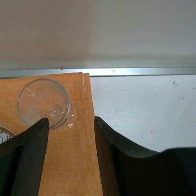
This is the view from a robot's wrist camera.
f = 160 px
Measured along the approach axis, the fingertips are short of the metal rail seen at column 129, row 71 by 0.237 metres.
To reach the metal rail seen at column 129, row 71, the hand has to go right.
